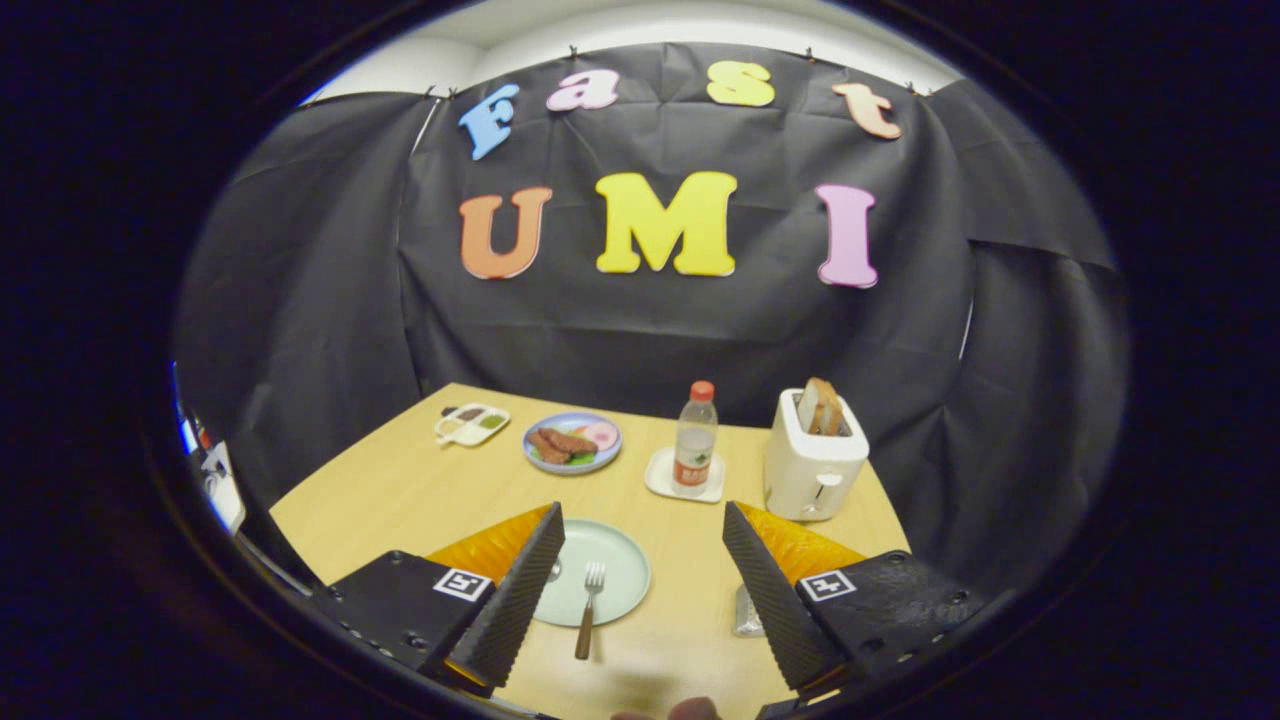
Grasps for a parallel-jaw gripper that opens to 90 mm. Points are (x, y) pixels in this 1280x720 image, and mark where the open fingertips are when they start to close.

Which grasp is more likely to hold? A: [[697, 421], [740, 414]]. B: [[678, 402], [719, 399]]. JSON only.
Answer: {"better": "B", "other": "misses"}

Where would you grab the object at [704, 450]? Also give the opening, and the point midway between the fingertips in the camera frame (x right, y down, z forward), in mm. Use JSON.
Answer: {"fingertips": [[677, 405], [724, 402]], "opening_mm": 67, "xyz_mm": [70, 59, 428]}

